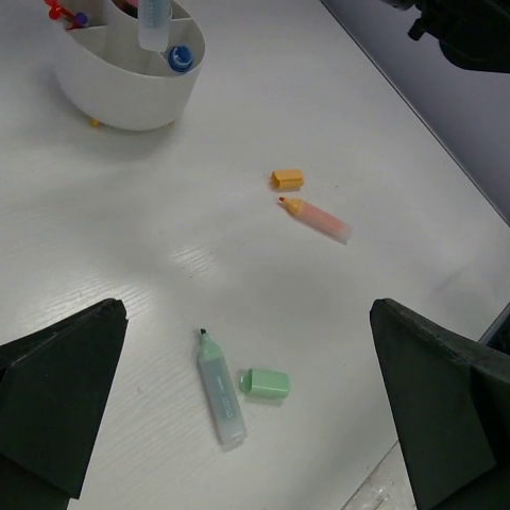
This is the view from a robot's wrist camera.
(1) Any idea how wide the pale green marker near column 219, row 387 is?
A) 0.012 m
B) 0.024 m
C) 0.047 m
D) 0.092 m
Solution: B) 0.024 m
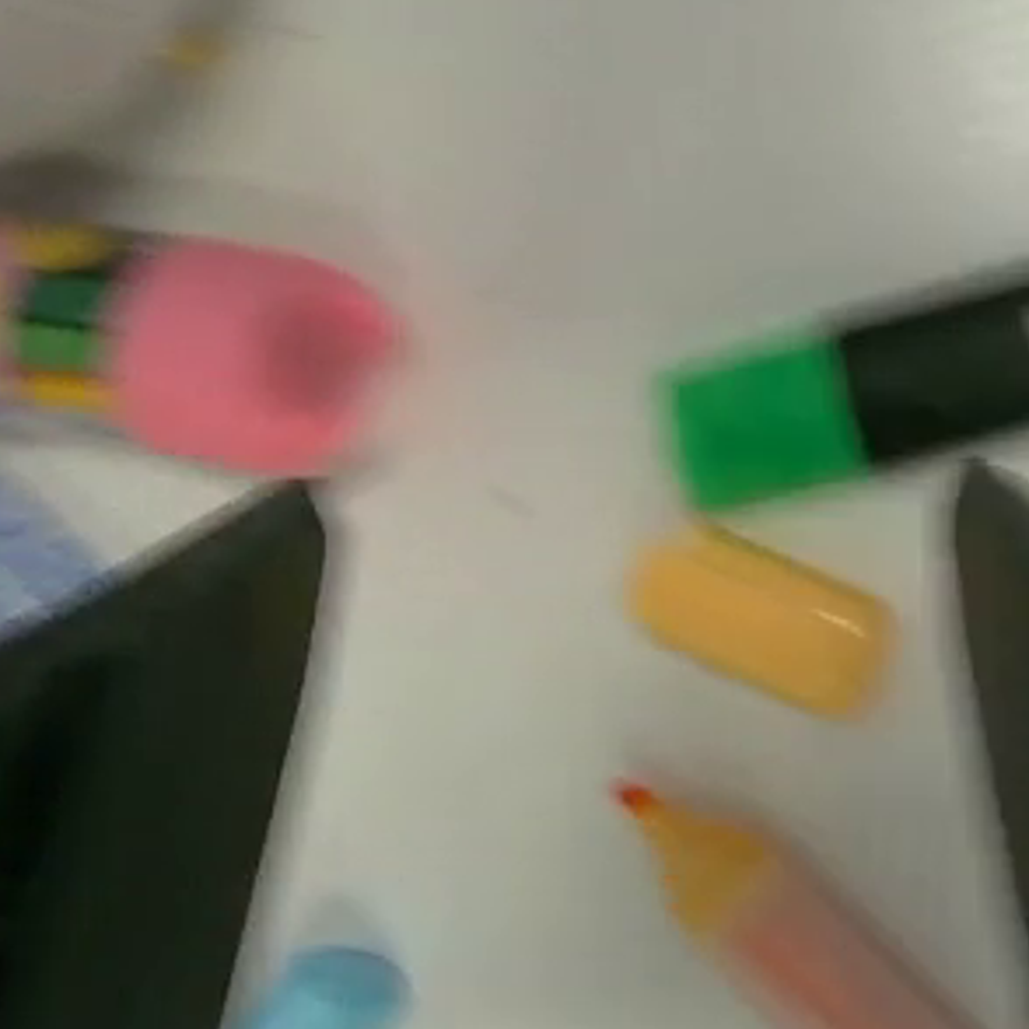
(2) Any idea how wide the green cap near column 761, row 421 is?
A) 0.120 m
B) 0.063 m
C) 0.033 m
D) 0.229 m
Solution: C) 0.033 m
